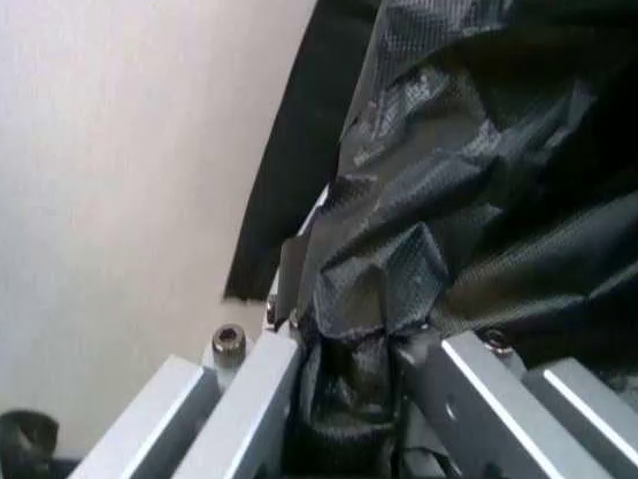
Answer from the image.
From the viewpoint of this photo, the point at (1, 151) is 33 cm away.
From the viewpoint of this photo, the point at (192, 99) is 34 cm away.
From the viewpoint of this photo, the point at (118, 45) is 31 cm away.
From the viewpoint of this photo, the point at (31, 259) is 37 cm away.
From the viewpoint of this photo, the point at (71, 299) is 39 cm away.
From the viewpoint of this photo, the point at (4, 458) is 44 cm away.
